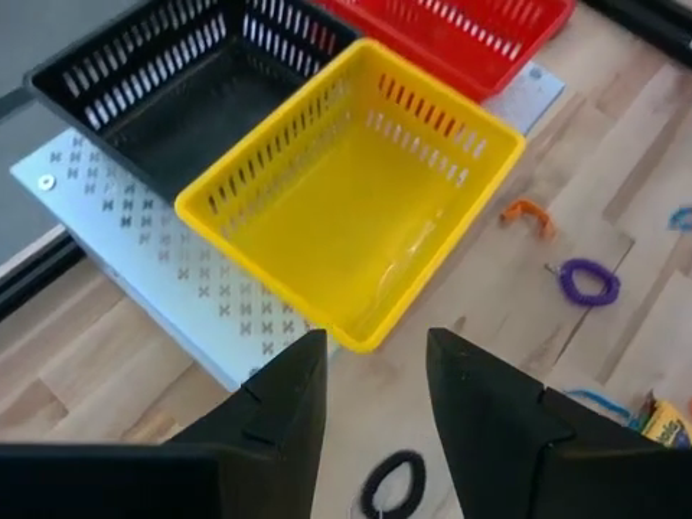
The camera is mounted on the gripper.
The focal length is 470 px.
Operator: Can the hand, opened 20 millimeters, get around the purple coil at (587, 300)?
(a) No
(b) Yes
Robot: a
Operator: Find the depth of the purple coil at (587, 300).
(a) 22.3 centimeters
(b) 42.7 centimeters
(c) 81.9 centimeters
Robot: b
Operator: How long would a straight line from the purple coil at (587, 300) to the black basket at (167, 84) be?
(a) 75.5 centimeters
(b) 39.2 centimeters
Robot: b
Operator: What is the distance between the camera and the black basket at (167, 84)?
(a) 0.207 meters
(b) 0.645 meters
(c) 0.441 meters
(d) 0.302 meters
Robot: d
